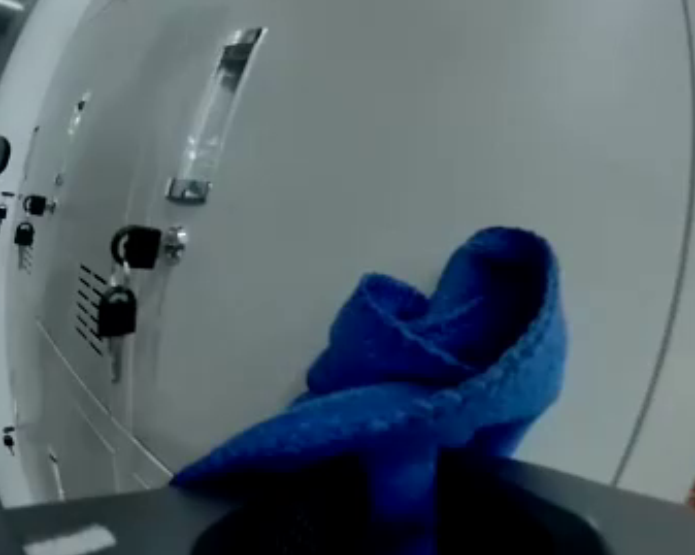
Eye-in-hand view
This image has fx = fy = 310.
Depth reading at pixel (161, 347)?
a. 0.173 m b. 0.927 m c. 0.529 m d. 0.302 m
a.

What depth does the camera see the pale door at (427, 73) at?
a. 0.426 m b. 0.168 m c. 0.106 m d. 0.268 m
c.

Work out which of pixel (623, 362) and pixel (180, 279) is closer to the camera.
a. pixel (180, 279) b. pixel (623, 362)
b.

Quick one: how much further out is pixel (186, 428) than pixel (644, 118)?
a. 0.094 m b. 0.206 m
a.

